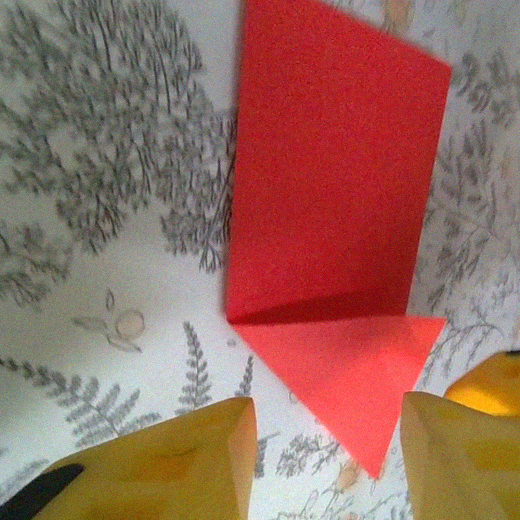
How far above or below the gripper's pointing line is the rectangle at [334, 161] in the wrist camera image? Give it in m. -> Up by 0.038 meters.
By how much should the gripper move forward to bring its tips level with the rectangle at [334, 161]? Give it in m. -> 0.080 meters.
